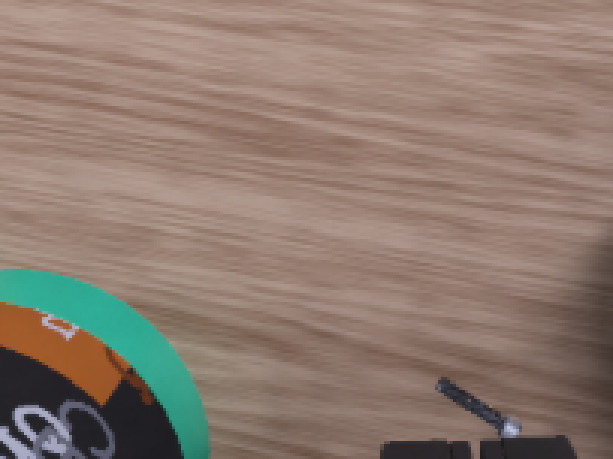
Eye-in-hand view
**If you measured straight from point (478, 221) to the bolt at (481, 409) with a ruler, what would you get in centimeters?**
About 3.5 centimetres.

**Which is further into the scene, point (309, 375) or point (548, 34)?**
Point (309, 375).

**camera to the bolt at (481, 409) distance pls
(Unit: centimeters)**
About 23.9 centimetres.

**For this image, determine the depth of point (526, 73). (Unit: centimeters)**
About 21.8 centimetres.

**How much is the distance from point (526, 73) to point (593, 206) in centimeters?**
About 2.6 centimetres.

